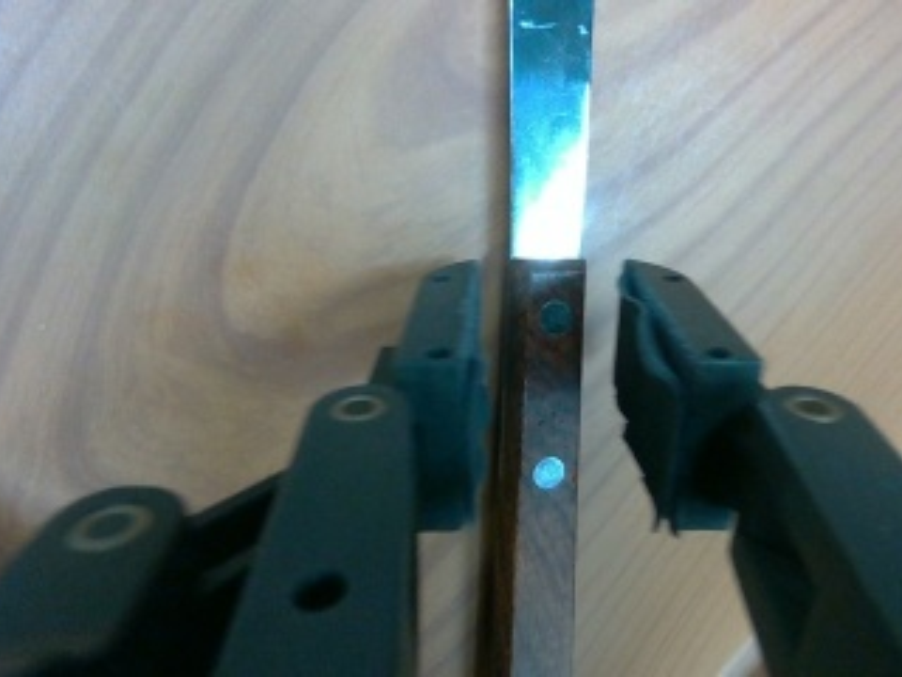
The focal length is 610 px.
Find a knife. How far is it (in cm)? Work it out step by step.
Location: (534, 528)
Edge pixels: (502, 336), (581, 339)
Apparent size = √((581 − 502)² + (339 − 336)²) = 79 px
True size ≈ 1.2 cm
Depth = focal length × true size ÷ apparent size = 610 × 1.2 ÷ 79 = 9.3 cm
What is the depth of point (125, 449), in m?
0.10
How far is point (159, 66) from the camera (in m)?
0.09
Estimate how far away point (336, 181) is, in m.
0.10
